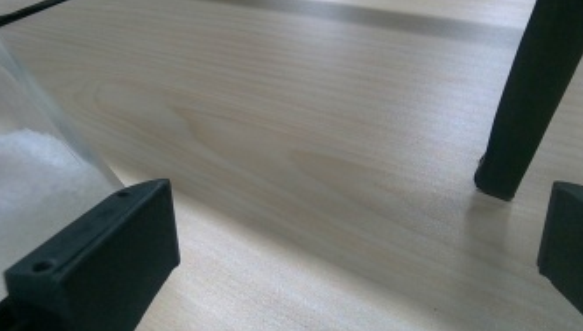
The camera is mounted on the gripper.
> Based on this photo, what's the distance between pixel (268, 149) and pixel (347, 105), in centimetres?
Best guess: 4.9 cm.
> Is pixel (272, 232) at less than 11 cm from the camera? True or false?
false
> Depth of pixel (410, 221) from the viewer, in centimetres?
13.5 cm, roughly.
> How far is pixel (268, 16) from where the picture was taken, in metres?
Close to 0.291 m.
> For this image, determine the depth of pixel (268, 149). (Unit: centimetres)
It's 17.8 cm away.
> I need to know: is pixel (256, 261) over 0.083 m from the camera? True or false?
true
